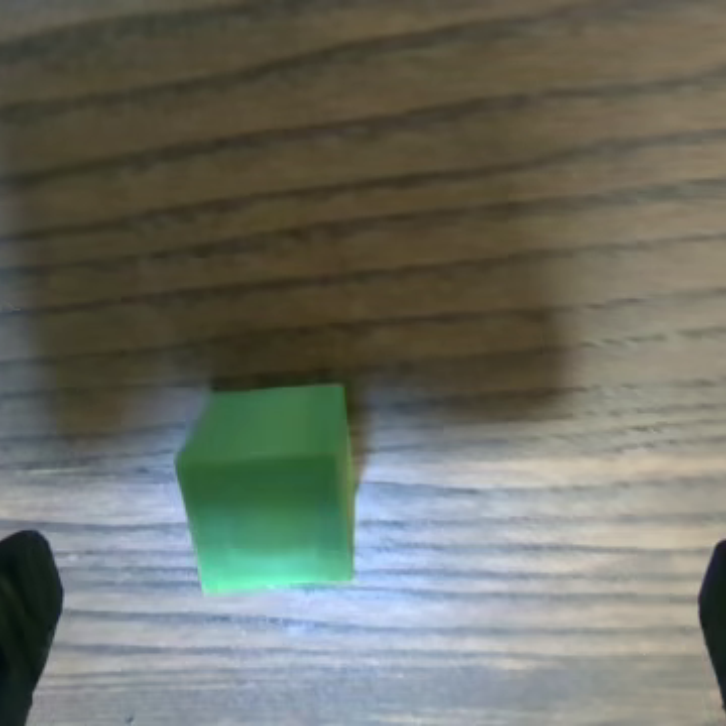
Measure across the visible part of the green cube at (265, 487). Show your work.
True size: about 3.6 cm
Edge pixels: (258, 390), (273, 587)
Apparent size = sqrt((273 - 258)^2 + (587 - 390)^2) = 198 px
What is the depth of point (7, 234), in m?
0.121
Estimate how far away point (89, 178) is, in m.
0.119
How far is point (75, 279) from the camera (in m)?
0.123
